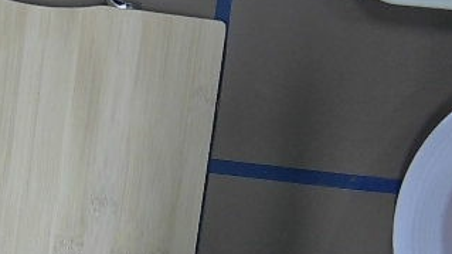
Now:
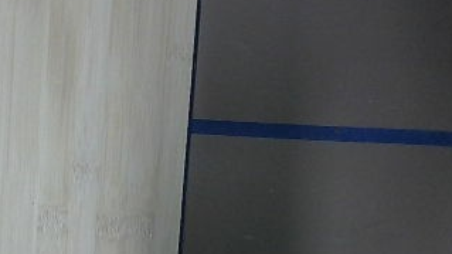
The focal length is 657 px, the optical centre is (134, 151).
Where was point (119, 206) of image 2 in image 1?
[134, 241]
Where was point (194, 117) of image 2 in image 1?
[213, 157]
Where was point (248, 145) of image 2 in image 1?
[265, 188]
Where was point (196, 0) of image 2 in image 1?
[222, 43]
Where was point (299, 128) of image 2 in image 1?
[316, 174]
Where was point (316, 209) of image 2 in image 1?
out of view
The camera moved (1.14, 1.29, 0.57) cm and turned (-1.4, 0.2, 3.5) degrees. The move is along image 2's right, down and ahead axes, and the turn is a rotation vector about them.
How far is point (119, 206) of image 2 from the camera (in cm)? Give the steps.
In image 1: (134, 241)
Lens distortion: small
With the camera's turn undone = (134, 241) rotated by (1.4, -0.2, -3.5) degrees = (137, 225)
Disparity in y = 225 - 206 = 19 px
Pixels from centre = 225 - 151 = 74 px
Depth = (focal length * move down - pixels from centre * move ahead) / disparity = (657 * 1.29 - 74 * 0.57) / 19 = (847.53 - 42.18) / 19 = 805.35 / 19 = 42.4 cm
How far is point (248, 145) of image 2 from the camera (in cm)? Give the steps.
In image 1: (265, 188)
Lens distortion: small
With the camera's turn undone = (265, 188) rotated by (1.4, -0.2, -3.5) degrees = (264, 164)
Disparity in y = 164 - 145 = 19 px
Pixels from centre = 164 - 151 = 13 px
Depth = (focal length * move down - pixels from centre * move ahead) / disparity = (657 * 1.29 - 13 * 0.57) / 19 = (847.53 - 7.41) / 19 = 840.12 / 19 = 44.2 cm
